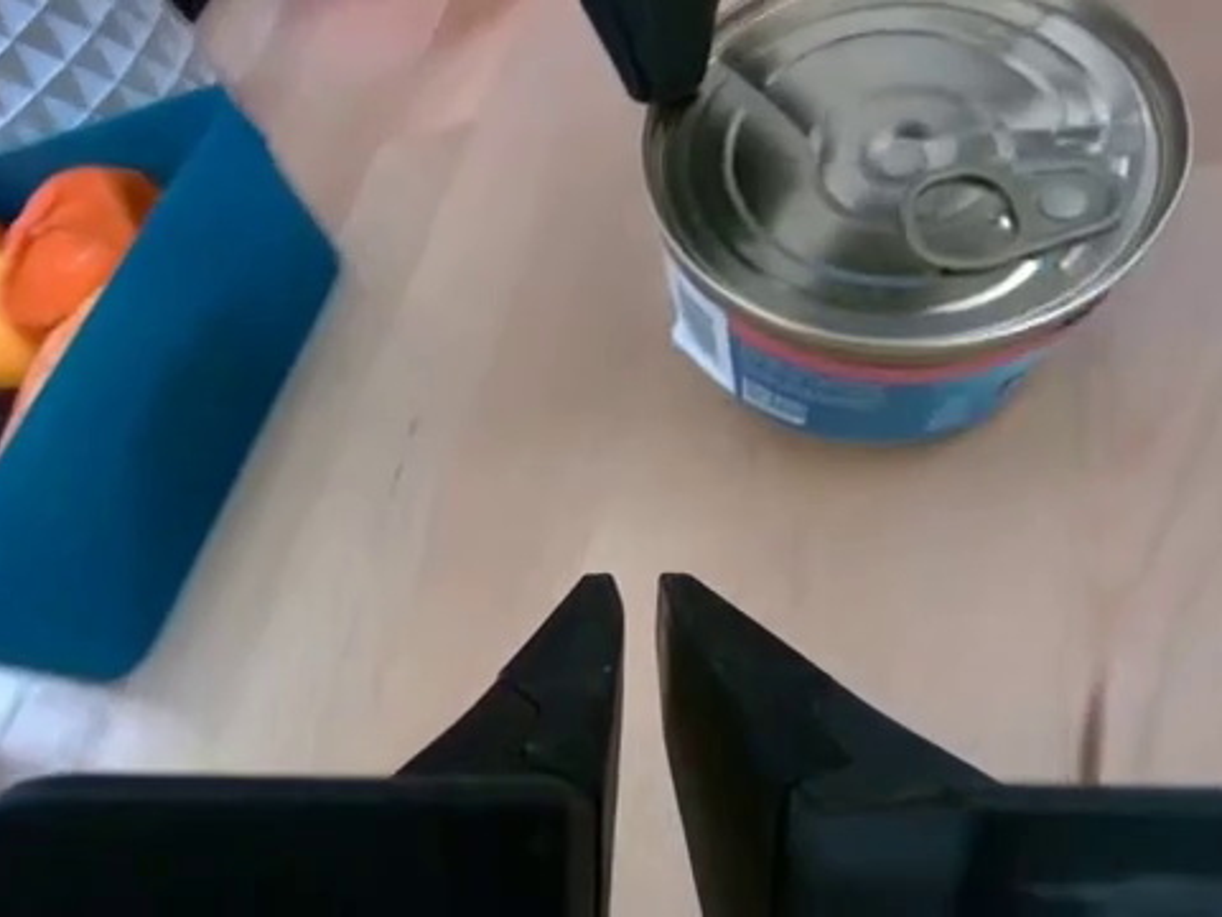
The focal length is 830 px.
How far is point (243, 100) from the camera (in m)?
0.413
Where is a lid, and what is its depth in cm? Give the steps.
Location: (922, 156)
Opposite edges: (650, 180), (1182, 180)
Span in pixels = 1182 - 650 = 532 px
Actual span ≈ 8.4 cm
Depth = focal length * actual span / span in pixels = 830 * 8.4 / 532 = 13.1 cm
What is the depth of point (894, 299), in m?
0.134
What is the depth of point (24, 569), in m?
0.203
